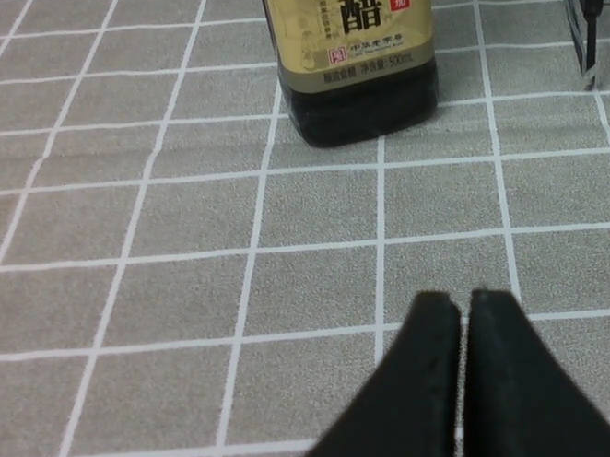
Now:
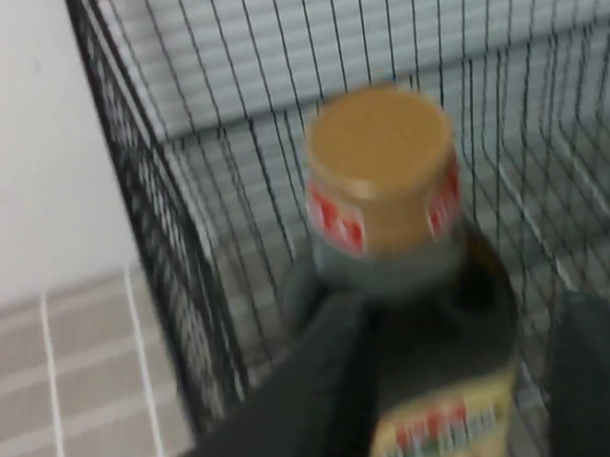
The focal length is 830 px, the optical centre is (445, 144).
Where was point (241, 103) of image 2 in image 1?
out of view
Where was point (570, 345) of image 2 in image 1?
on the gripper
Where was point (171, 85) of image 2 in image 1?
out of view
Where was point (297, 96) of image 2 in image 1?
out of view
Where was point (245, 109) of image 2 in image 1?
out of view
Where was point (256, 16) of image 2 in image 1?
out of view
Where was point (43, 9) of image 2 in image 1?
out of view
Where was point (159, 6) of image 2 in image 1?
out of view
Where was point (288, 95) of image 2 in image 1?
out of view
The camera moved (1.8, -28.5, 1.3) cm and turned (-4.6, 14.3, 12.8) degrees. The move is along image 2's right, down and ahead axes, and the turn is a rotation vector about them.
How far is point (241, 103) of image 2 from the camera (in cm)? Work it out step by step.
Same point in image 1: out of view, so can't triangulate
Depth ≈ 44.3 cm
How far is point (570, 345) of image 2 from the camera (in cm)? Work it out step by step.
Same point in image 1: it moves with the camera, so can't triangulate
Depth ≈ 10.0 cm
